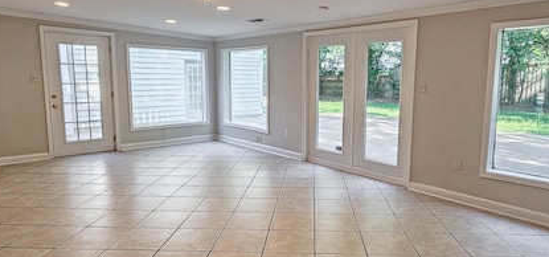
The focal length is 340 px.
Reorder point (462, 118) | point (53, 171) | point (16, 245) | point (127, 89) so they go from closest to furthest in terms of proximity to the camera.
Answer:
point (16, 245)
point (462, 118)
point (53, 171)
point (127, 89)

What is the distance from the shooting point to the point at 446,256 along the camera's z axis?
2539 mm

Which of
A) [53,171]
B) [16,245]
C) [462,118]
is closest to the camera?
[16,245]

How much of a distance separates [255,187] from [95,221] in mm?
1693

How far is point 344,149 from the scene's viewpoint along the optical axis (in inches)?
197

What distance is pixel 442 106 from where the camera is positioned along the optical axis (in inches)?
148

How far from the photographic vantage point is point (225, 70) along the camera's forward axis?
23.3ft

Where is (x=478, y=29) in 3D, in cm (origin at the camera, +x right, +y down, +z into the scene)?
(213, -103, 336)

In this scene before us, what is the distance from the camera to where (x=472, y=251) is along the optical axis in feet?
8.55

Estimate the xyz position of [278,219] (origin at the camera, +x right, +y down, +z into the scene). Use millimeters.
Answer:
(56, 857, 3296)

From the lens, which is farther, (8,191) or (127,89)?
(127,89)

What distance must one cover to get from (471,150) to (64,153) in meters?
5.91

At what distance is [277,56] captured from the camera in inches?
232

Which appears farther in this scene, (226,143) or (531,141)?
(226,143)

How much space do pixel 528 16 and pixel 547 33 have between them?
0.83 ft

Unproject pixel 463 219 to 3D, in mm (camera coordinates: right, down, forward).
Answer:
(1864, 888, 3220)

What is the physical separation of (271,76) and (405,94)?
2.59 m

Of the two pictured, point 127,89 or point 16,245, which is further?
point 127,89

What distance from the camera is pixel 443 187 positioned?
3.82 m

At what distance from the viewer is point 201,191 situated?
4.14 metres

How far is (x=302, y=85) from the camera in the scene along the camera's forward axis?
548cm

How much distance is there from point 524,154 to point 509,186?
1.22 ft

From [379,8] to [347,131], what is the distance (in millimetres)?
1799
